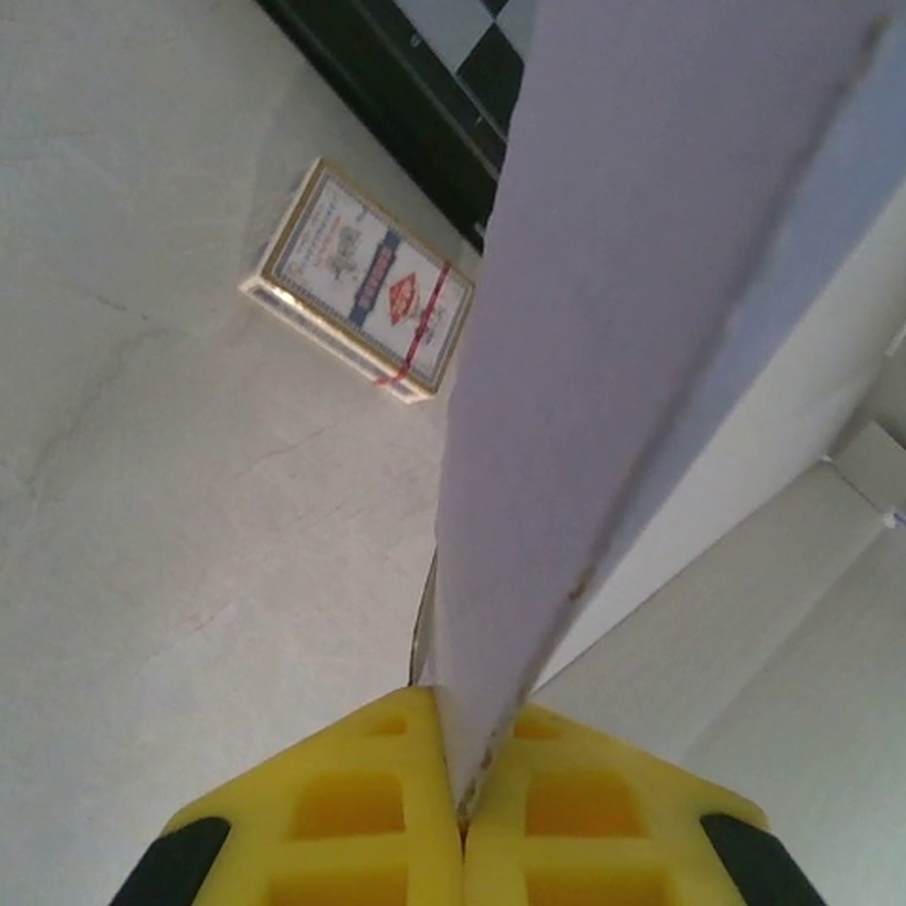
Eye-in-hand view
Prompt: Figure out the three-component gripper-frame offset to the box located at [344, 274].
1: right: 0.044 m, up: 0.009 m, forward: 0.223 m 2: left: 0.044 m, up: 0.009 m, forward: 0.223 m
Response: 2: left: 0.044 m, up: 0.009 m, forward: 0.223 m

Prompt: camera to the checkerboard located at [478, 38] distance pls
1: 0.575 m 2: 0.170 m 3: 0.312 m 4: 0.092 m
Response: 3: 0.312 m

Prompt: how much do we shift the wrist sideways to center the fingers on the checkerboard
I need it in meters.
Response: right: 0.009 m

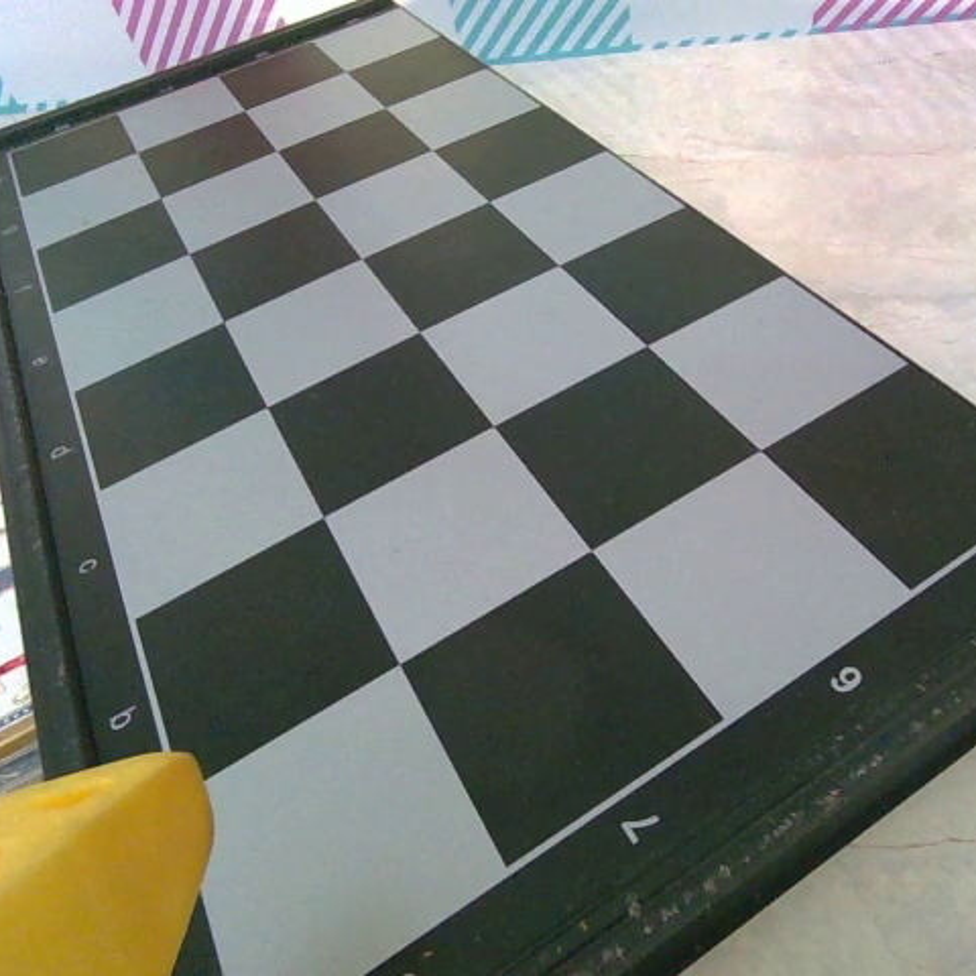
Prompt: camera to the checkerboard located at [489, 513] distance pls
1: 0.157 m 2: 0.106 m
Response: 1: 0.157 m

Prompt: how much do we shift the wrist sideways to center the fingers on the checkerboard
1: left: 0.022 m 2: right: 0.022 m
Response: 1: left: 0.022 m

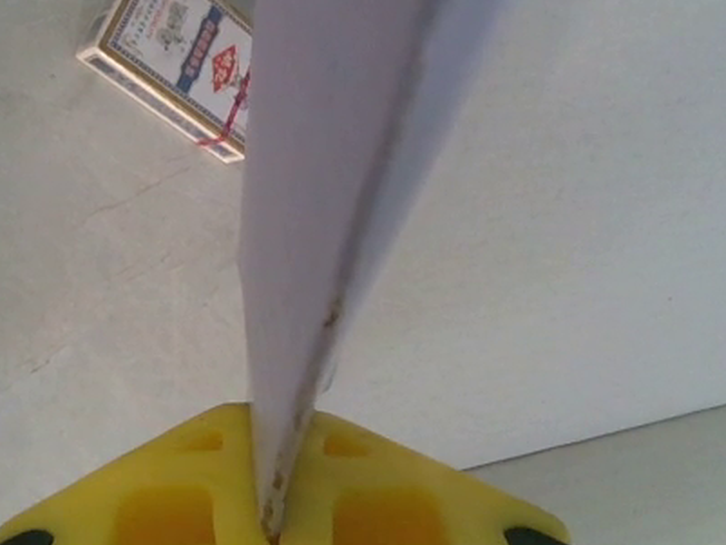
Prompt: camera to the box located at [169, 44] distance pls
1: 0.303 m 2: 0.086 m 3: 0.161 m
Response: 1: 0.303 m

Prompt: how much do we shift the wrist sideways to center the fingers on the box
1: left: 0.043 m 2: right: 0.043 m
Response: 1: left: 0.043 m

